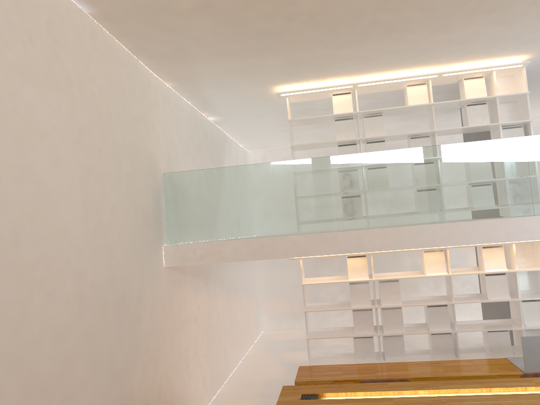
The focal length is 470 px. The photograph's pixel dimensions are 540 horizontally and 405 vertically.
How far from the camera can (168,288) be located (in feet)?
16.0

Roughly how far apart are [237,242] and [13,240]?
2.37 metres

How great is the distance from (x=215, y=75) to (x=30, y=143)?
2.73m

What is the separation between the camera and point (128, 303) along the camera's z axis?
3.97 meters

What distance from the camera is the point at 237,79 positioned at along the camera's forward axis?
5.41m

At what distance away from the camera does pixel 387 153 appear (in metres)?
4.65

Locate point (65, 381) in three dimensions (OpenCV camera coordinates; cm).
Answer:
(-131, 115, 300)

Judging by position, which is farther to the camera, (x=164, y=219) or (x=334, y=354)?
(x=334, y=354)

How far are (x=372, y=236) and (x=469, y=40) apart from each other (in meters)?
2.27

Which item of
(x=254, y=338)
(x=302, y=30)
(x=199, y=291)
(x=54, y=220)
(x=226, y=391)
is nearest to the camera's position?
(x=54, y=220)

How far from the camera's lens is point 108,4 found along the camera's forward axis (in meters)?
3.61

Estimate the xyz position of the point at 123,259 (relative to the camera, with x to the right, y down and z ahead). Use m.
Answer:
(-1.23, 0.48, 3.94)

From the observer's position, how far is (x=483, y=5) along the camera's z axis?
13.4 ft

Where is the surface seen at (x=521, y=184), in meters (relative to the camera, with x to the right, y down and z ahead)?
(2.40, -0.17, 4.45)

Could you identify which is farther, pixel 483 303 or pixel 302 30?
pixel 483 303

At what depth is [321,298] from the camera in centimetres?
984

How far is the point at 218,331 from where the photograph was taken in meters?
6.61

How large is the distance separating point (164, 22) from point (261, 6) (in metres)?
0.84

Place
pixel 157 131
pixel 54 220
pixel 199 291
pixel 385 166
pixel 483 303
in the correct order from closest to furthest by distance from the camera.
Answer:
pixel 54 220 → pixel 385 166 → pixel 157 131 → pixel 199 291 → pixel 483 303

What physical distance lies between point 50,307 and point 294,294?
7.38 metres

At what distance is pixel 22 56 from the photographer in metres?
2.87

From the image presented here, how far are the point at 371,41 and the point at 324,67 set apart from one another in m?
0.74
